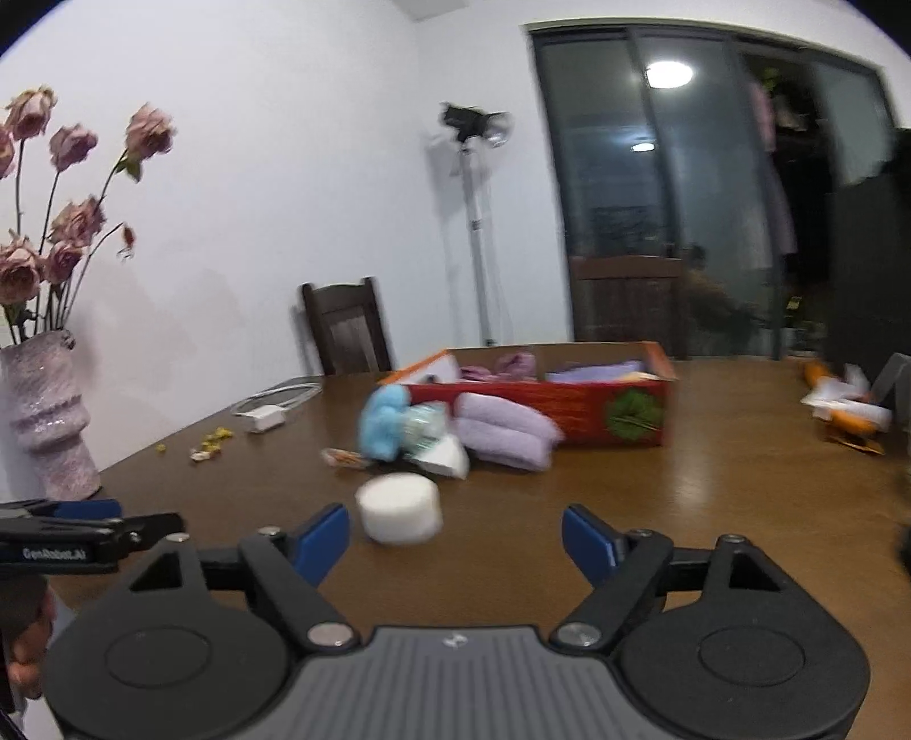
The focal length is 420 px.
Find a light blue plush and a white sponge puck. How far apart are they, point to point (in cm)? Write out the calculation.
Light blue plush: pixel (381, 417), depth ≈ 42.6 cm
White sponge puck: pixel (399, 504), depth ≈ 30.0 cm
Gap in the image plane ≈ 7.1 cm
Depth gap = 42.6 - 30.0 = 12.6 cm
Total distance = sqrt(gap in the image plane^2 + depth gap^2) = sqrt(7.1^2 + 12.6^2) = 14.5 cm
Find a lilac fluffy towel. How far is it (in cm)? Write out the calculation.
Location: (501, 445)
Edges: (456, 434), (550, 457)
Apparent size = sqrt((550 - 456)^2 + (457 - 434)^2) = 97 px
Real size ≈ 9.3 cm
Depth = focal length * real size / apparent size = 420 * 9.3 / 97 = 40.3 cm
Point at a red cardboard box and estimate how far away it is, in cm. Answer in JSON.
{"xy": [618, 412], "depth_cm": 39.9}
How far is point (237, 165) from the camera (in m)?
0.782
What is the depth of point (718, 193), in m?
1.642
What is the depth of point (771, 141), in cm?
154.2
